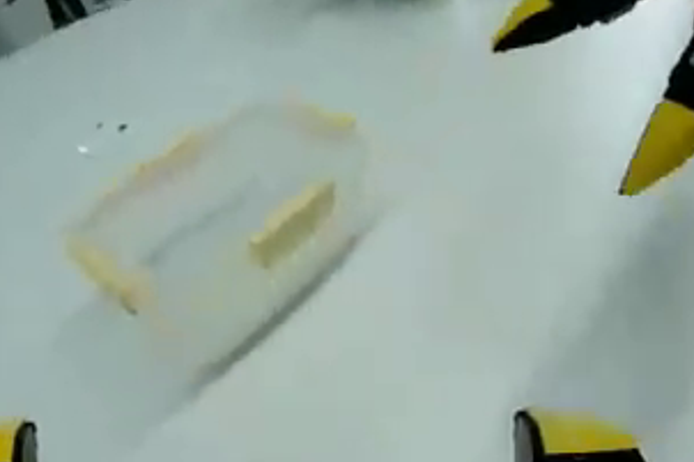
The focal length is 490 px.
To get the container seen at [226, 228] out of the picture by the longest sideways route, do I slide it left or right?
Right
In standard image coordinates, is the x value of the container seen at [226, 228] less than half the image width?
Yes
